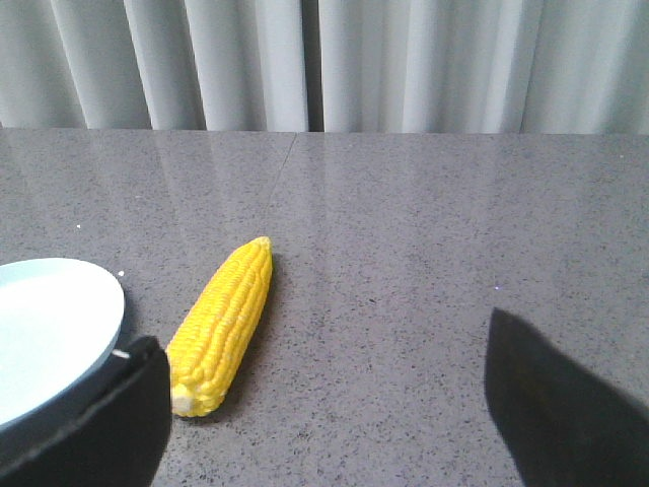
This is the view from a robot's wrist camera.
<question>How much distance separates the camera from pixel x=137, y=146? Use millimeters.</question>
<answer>about 708 mm</answer>
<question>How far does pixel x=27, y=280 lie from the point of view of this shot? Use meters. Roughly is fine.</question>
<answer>about 0.44 m</answer>
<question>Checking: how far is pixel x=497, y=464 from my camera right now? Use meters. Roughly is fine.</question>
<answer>about 0.30 m</answer>
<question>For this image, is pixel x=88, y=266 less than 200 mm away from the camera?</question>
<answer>no</answer>
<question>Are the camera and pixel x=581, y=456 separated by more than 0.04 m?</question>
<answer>yes</answer>
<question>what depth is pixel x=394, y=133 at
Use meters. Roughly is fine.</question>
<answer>about 0.71 m</answer>
